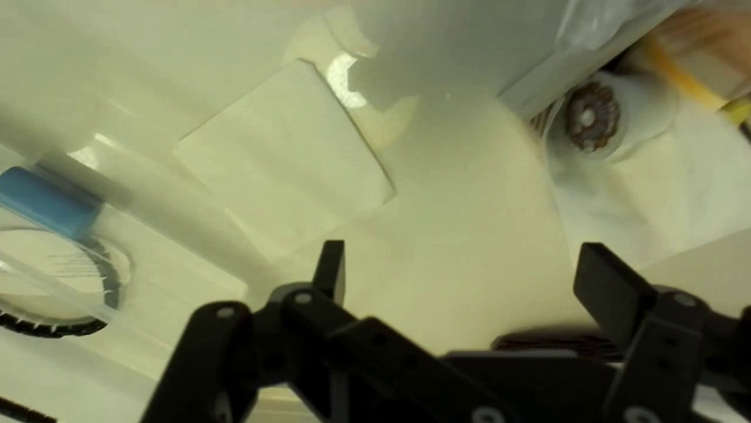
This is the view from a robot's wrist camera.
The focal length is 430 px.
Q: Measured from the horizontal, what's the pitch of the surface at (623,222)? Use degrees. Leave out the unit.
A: 38
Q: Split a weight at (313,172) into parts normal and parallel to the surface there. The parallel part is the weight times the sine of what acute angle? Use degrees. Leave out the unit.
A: 0
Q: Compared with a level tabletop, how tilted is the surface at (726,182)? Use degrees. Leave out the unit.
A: 44
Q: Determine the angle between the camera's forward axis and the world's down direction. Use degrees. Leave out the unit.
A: 27
